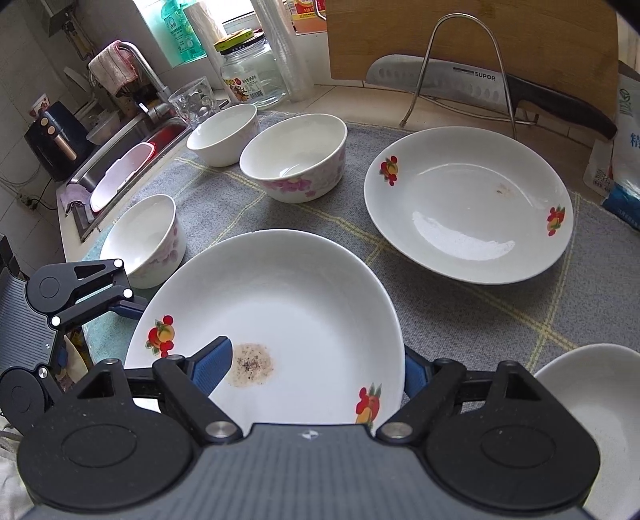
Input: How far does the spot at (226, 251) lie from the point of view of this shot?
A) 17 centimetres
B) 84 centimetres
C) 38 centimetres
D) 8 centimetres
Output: A) 17 centimetres
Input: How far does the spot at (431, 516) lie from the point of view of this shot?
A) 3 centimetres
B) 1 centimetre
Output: A) 3 centimetres
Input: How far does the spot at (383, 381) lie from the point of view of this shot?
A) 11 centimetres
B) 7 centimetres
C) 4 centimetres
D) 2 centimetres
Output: A) 11 centimetres
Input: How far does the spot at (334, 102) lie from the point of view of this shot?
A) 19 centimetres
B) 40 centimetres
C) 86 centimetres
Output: B) 40 centimetres
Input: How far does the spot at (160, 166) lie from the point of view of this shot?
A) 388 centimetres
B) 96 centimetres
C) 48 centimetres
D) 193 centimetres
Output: C) 48 centimetres
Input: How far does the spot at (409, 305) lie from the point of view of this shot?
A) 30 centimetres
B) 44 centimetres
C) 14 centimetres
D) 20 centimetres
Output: D) 20 centimetres
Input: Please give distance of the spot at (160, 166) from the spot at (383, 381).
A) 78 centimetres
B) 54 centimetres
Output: B) 54 centimetres
